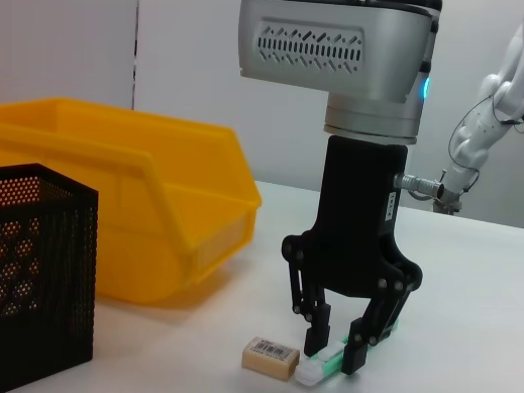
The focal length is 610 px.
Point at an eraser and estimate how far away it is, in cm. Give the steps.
Location: (271, 359)
Edge pixels: (245, 350), (294, 366)
Apparent size = √((294 - 245)² + (366 - 350)²) = 52 px
True size ≈ 3.3 cm
Distance = focal length · true size / apparent size = 610 · 3.3 / 52 = 38.7 cm
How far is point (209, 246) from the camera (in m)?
0.455
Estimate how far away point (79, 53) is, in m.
0.759
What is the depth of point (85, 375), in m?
0.368
